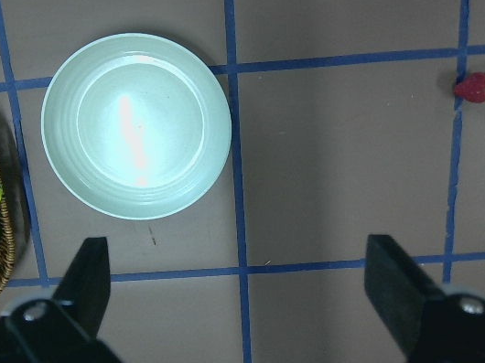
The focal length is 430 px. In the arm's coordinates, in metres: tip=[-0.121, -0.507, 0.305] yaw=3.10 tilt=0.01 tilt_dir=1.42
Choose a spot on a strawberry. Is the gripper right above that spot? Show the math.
Strawberry: pixel (474, 89)
Where the gripper would land: (223, 119)
Offset right in the picture ≈ 0.253 m
Offset up in the picture ≈ 0.027 m
Picture right, in the arm's axes = (cos(yaw), sin(yaw)) = (cos(3.10), sin(3.10)) = (-0.999, 0.042)
Picture up, in the arm's axes = (-sin(yaw), cos(yaw)) = (-0.042, -0.999)
Move = offset right × picture right + offset up × picture up = 0.253 × (-0.999, 0.042) + 0.027 × (-0.042, -0.999) = (-0.254, -0.016) m
Goal = tip + move = (-0.121, -0.507) + (-0.254, -0.016) = (-0.375, -0.523) m
Distance to move = √((-0.254)² + (-0.016)²) = 0.255 m
Lined up (within 0.02 m)? 0.255 ≥ 0.02, so no
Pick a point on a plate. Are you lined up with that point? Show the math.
Plate: pixel (136, 121)
Where the gripper would land: (223, 119)
Offset right in the picture ≈ -0.092 m
Offset up in the picture ≈ -0.003 m
Picture right, in the arm's axes = (cos(yaw), sin(yaw)) = (cos(3.10), sin(3.10)) = (-0.999, 0.042)
Picture up, in the arm's axes = (-sin(yaw), cos(yaw)) = (-0.042, -0.999)
Move = offset right × picture right + offset up × picture up = -0.092 × (-0.999, 0.042) + (-0.003) × (-0.042, -0.999) = (0.092, -0.001) m
Goal = tip + move = (-0.121, -0.507) + (0.092, -0.001) = (-0.029, -0.508) m
Distance to move = √(0.092² + (-0.001)²) = 0.092 m
Lined up (within 0.02 m)? 0.092 ≥ 0.02, so no
